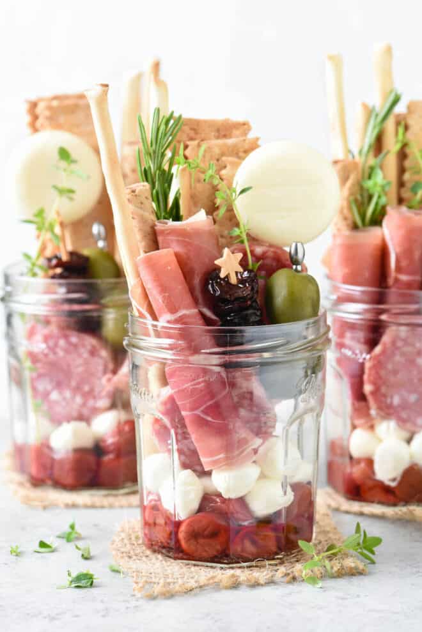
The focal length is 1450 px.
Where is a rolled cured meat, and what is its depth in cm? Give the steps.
Position in the image: (191, 377)
Endpoints: (153, 252), (231, 465)
Size in pixels = sqrt((231 - 153)^2 + (465 - 252)^2) = 227 px
Real size: about 9.8 cm
Distance = focal length * real size / size in pixels = 1450 * 9.8 / 227 = 62.6 cm
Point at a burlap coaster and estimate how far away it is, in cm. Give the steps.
Position in the image: (203, 577)
Endpoints: (122, 569), (356, 558)
Size in pixels = sqrt((356 - 122)^2 + (569 - 558)^2) = 234 px
Real size: about 10.3 cm
Distance = focal length * real size / size in pixels = 1450 * 10.3 / 234 = 63.8 cm
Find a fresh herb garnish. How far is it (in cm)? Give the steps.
Position in the image: (372, 169)
Endpoints: (363, 227), (391, 90)
Size in pixels = sqrt((391 - 363)^2 + (227 - 90)^2) = 140 px
Real size: about 7.1 cm
Distance = focal length * real size / size in pixels = 1450 * 7.1 / 140 = 73.5 cm
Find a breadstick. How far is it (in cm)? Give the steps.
Position in the image: (114, 181)
Endpoints: (96, 85), (133, 283)
Size in pixels = sqrt((133 - 96)^2 + (283 - 85)^2) = 201 px
Real size: about 9.0 cm
Distance = focal length * real size / size in pixels = 1450 * 9.0 / 201 = 64.9 cm
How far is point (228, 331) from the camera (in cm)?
61.9
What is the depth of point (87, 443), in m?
0.746
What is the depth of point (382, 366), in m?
0.714
